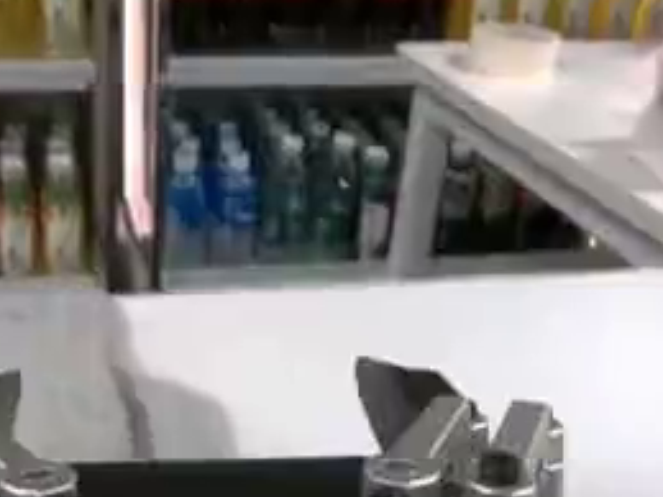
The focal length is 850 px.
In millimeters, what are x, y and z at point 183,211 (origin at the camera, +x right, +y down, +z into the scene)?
(-226, -56, 1258)

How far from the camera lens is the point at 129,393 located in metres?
0.39

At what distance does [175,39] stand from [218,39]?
65 millimetres

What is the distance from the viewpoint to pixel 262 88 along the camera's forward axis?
4.664ft

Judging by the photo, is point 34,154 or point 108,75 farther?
point 34,154

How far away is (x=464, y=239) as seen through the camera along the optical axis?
4.774ft

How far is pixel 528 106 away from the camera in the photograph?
908mm

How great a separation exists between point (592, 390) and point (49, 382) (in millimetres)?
265

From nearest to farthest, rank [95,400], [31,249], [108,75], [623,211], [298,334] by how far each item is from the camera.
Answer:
[95,400]
[298,334]
[623,211]
[108,75]
[31,249]

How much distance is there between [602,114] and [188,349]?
61.2 cm

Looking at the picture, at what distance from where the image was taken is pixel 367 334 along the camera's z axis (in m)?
0.47

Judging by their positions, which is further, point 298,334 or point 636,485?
point 298,334

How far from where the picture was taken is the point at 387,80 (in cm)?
125.2

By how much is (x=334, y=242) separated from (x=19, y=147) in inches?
20.28

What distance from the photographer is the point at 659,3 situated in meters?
1.40

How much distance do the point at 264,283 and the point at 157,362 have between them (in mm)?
900

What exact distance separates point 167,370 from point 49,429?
0.07 m

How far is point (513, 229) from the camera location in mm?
1475

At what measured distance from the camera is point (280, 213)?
1.32 metres

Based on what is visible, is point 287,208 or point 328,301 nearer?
point 328,301

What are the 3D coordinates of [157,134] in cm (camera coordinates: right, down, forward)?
(-23.1, -15.0, 109.4)

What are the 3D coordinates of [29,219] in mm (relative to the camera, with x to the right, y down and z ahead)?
(-442, -42, 1187)

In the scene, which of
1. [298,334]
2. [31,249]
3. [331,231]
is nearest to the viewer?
[298,334]
